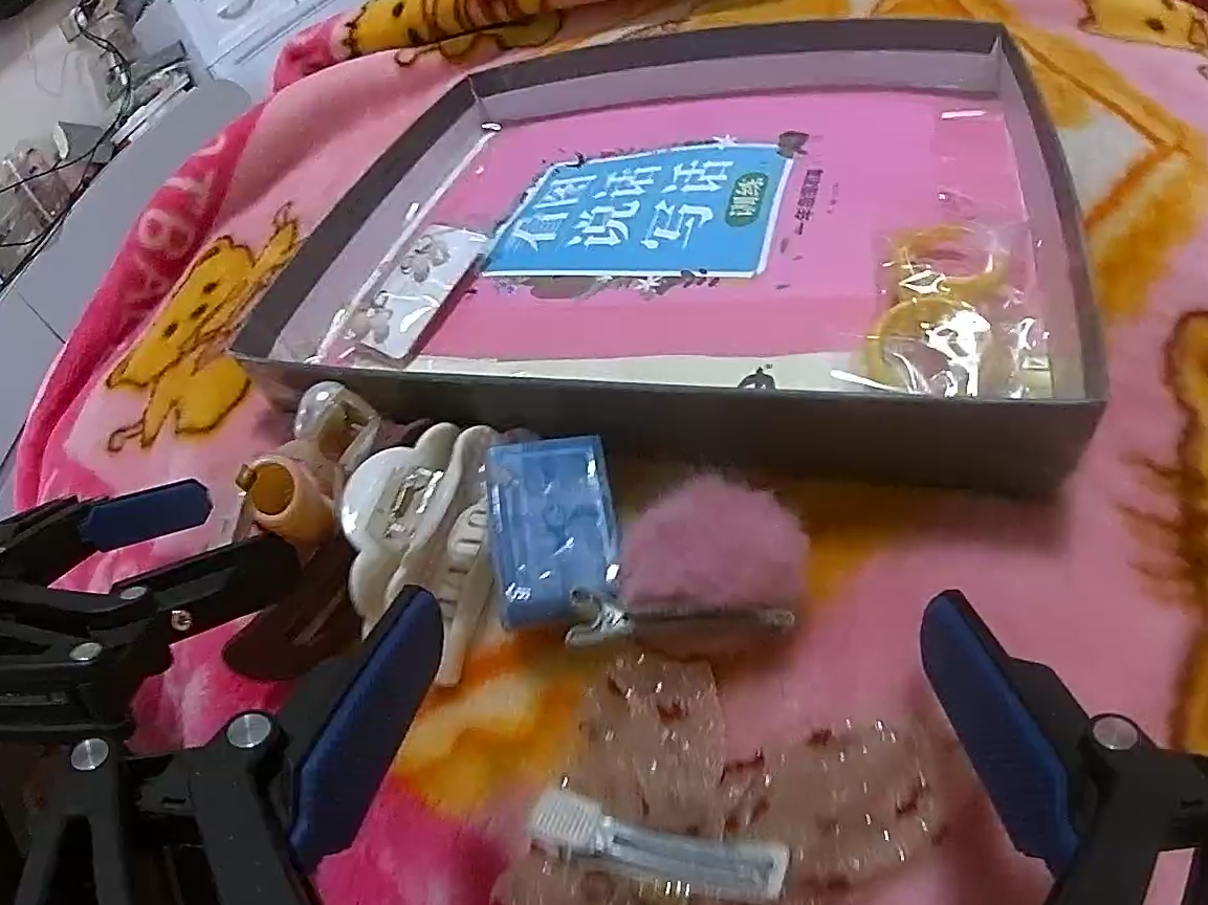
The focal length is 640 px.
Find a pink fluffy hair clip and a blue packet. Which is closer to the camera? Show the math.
Pink fluffy hair clip: at (714, 565), depth ≈ 12.6 cm
Blue packet: at (550, 493), depth ≈ 15.0 cm
Depths: 12.6 < 15.0
Answer: pink fluffy hair clip
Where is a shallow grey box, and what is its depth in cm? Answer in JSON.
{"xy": [1015, 446], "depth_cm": 13.2}
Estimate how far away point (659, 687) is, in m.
0.12
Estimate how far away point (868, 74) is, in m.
0.27
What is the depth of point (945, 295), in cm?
16.7
